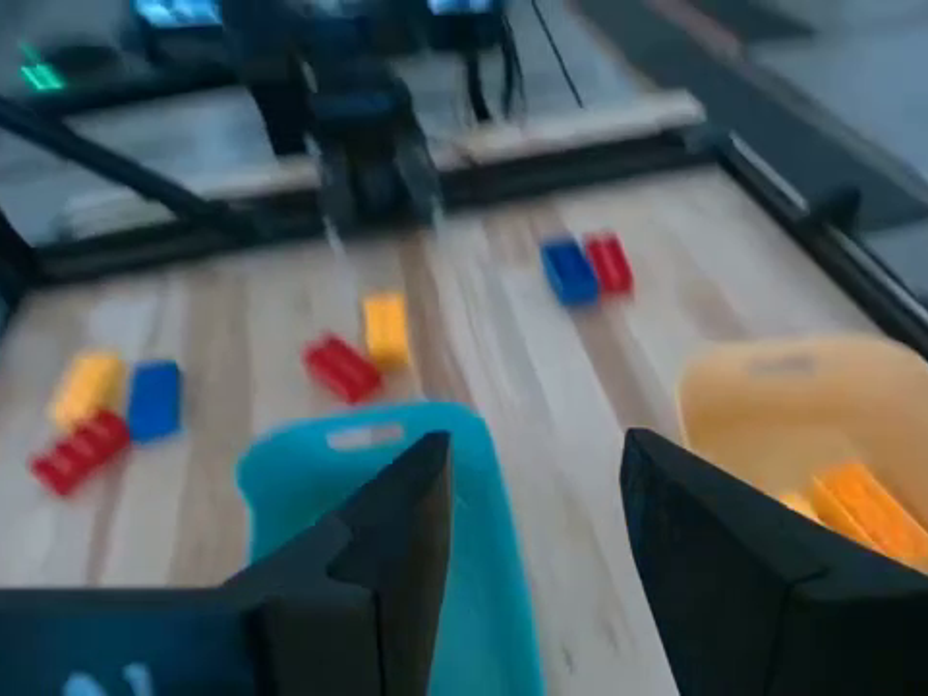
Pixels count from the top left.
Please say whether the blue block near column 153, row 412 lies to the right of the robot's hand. Nope.
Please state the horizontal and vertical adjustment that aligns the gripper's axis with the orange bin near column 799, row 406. Right by 20cm, then down by 12cm.
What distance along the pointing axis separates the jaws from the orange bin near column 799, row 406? 27cm.
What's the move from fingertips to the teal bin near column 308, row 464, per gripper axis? Left by 11cm, then down by 14cm, then forward by 23cm.
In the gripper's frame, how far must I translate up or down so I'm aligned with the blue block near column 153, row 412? Down by 15cm.
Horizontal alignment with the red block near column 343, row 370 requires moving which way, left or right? Left.
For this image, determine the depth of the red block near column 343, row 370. 47cm.
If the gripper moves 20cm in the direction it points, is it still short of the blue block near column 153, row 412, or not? Yep.
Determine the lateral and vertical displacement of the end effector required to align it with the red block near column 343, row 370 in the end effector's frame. Left by 11cm, then down by 13cm.
